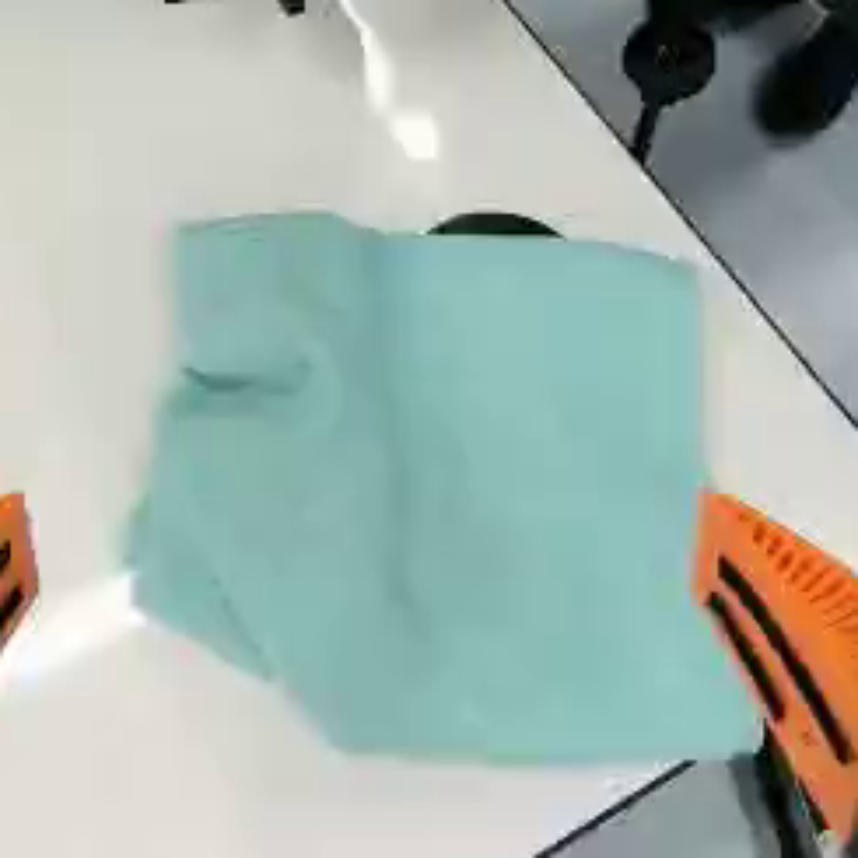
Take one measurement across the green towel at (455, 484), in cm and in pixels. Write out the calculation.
Physical span: about 20.2 cm
Edge pixels: (433, 754), (475, 241)
Span in the image = sqrt((475 - 433)^2 + (754 - 241)^2) = 515 px
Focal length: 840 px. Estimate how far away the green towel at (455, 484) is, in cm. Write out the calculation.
Distance = focal length * physical span / span in the image = 840 * 20.2 / 515 = 32.9 cm
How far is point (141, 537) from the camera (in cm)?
33.3
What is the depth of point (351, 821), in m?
0.293
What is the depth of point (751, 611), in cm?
15.4
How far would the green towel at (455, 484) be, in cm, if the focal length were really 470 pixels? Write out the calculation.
Distance = focal length * physical span / span in the image = 470 * 20.2 / 515 = 18.4 cm
